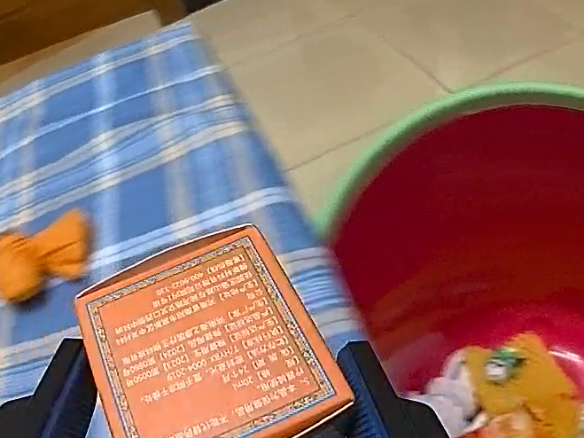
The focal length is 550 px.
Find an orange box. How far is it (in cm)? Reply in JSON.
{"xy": [225, 394], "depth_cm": 9.5}
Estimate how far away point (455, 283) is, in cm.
38.6
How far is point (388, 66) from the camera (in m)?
1.28
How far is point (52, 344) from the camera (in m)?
0.27
